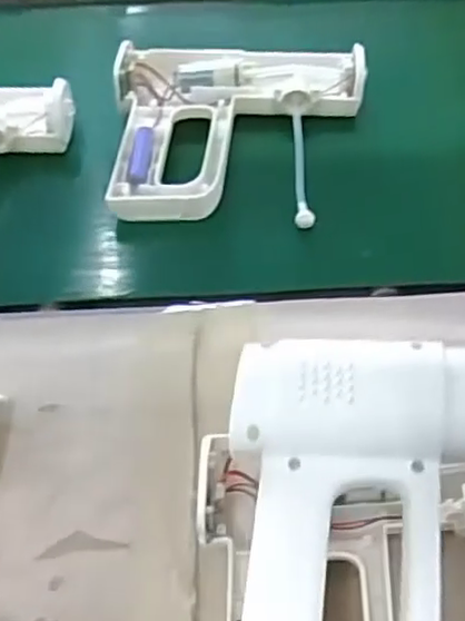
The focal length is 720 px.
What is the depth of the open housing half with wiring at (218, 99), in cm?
60.3
